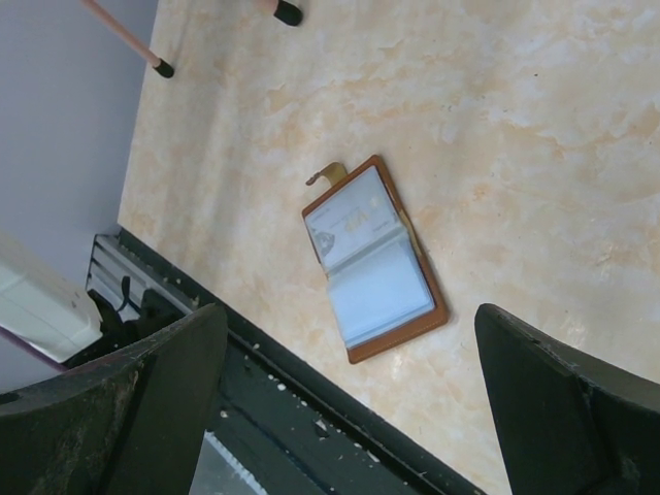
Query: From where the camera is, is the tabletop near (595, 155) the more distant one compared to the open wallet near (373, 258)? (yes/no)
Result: No.
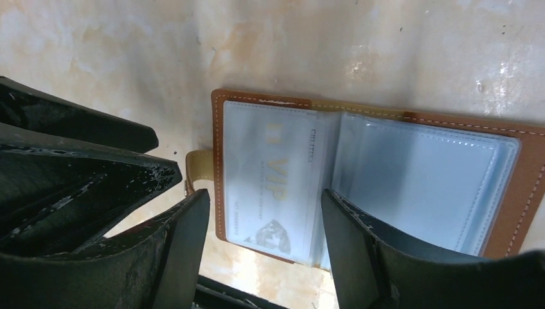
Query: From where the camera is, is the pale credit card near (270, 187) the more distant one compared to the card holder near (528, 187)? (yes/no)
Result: Yes.
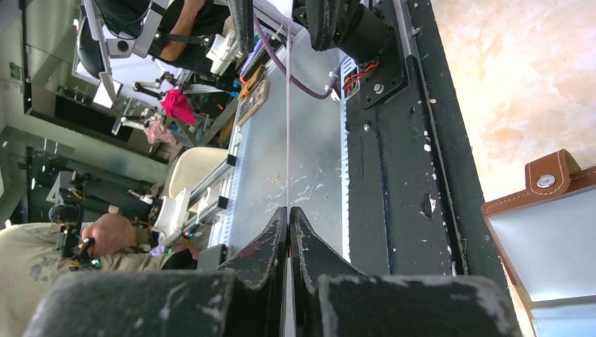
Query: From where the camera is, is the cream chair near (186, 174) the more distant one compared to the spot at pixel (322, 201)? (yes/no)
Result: Yes.
